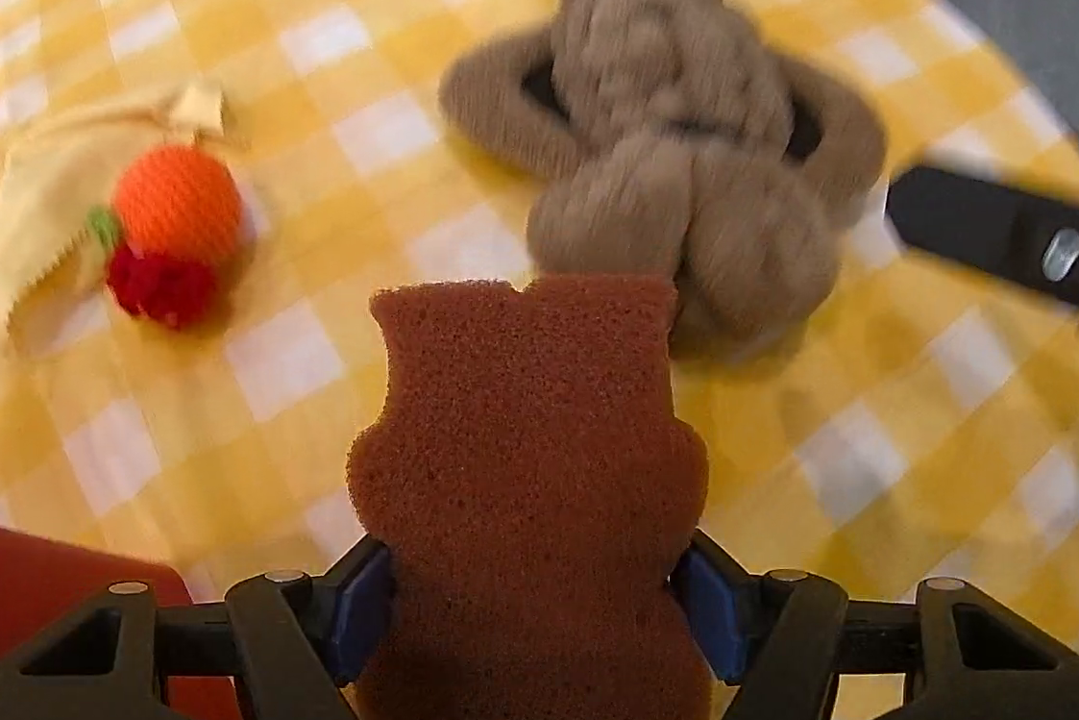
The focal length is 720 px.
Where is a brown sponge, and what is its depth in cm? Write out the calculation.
Location: (531, 477)
Edges: (363, 524), (700, 512)
Apparent size = sqrt((700 - 363)^2 + (524 - 512)^2) = 337 px
Physical size: about 5.9 cm
Distance from the camera = focal length * physical size / apparent size = 720 * 5.9 / 337 = 12.6 cm
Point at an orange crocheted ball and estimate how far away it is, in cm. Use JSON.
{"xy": [174, 199], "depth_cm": 16.5}
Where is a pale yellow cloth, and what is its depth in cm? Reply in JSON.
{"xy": [61, 168], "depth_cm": 18.7}
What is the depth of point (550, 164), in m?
0.18
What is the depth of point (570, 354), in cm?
12.1
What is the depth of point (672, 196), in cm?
15.1
